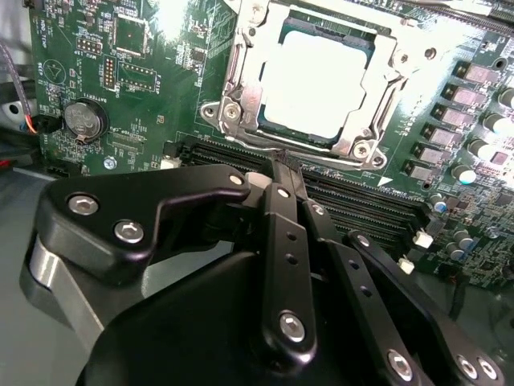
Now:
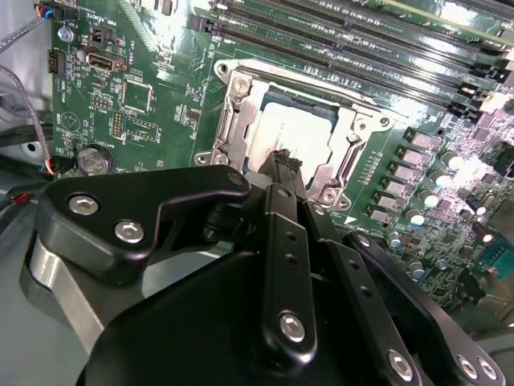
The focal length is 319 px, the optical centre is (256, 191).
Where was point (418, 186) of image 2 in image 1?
[468, 136]
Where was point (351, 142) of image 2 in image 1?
[389, 81]
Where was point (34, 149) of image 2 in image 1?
[16, 111]
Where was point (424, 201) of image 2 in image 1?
[477, 153]
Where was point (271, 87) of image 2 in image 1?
[291, 12]
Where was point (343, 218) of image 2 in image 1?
[376, 179]
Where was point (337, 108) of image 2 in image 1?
[373, 36]
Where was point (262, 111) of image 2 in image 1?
[281, 44]
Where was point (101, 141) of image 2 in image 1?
[91, 95]
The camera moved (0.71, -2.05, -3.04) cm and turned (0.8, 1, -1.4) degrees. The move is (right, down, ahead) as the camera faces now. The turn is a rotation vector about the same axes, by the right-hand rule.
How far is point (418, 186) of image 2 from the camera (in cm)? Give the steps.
In image 1: (468, 136)
Lens distortion: small
Without the rotation = (468, 136) rotated by (-0.8, -1, 1.4) degrees = (461, 146)
Parallax in x = 461 - 418 = 43 px
Pixels from centre = 461 - 256 = 205 px
Depth = (focal length * move right - pixels from centre * move ahead) / parallax = (319 * 0.71 - 205 * (-3.04)) / 43 = (226.49 - (-623.2)) / 43 = 849.69 / 43 = 19.8 cm
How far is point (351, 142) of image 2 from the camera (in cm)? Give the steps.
In image 1: (389, 81)
Lens distortion: small
Without the rotation = (389, 81) rotated by (-0.8, -1, 1.4) degrees = (384, 90)
Parallax in y = 90 - 142 = -52 px
Pixels from centre = 90 - 191 = -101 px
Depth = (focal length * move down - pixels from centre * move ahead) / parallax = (319 * (-2.05) - (-101) * (-3.04)) / (-52) = (-653.95 - 307.04) / (-52) = -960.99 / (-52) = 18.5 cm
